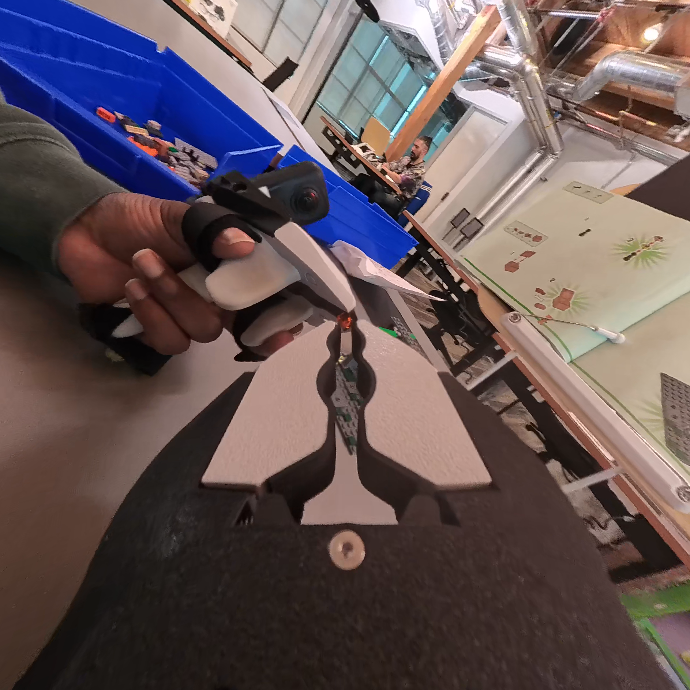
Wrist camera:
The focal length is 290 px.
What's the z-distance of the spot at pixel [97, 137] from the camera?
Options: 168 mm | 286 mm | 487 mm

286 mm

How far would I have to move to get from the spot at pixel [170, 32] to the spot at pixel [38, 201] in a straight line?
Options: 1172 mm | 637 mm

1172 mm

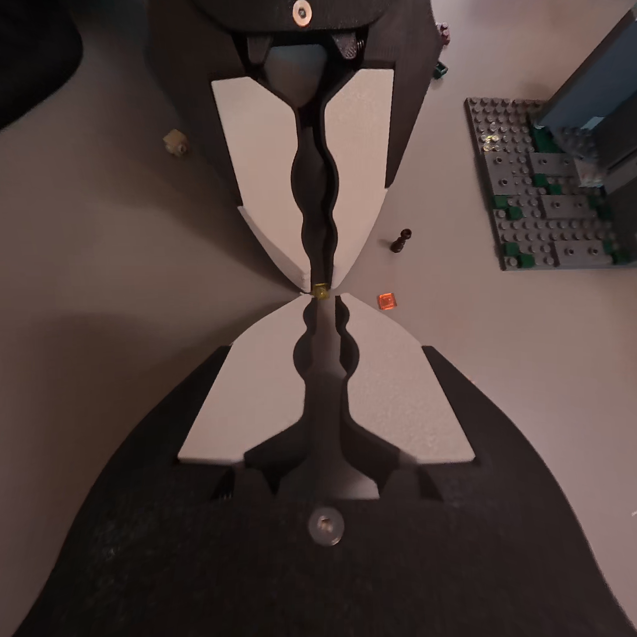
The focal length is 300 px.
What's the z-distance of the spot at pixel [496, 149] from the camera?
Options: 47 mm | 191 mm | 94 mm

191 mm

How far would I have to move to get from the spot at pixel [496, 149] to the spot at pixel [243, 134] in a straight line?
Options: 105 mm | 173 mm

173 mm

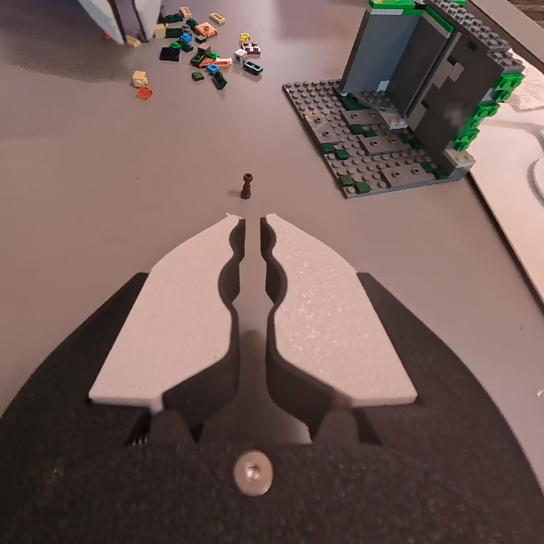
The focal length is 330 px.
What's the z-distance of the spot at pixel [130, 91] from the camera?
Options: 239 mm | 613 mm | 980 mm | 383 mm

239 mm

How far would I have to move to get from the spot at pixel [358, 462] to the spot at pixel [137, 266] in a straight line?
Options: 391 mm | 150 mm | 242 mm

150 mm

